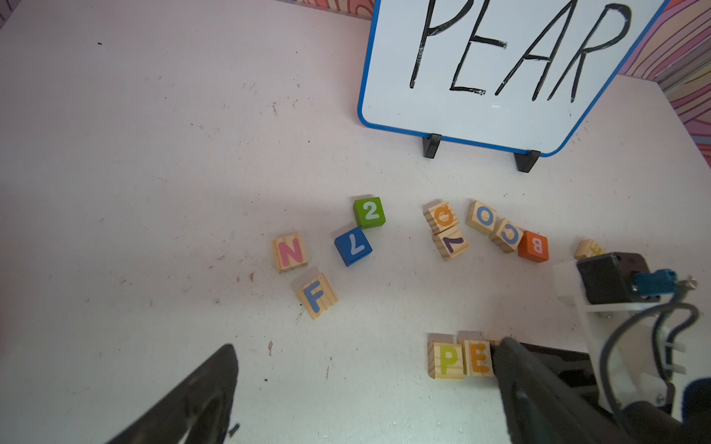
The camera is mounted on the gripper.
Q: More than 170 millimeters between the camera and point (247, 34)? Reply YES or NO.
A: YES
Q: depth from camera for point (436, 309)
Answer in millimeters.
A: About 266 millimeters
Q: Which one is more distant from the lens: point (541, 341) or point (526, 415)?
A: Point (541, 341)
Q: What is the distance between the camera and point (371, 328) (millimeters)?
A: About 247 millimeters
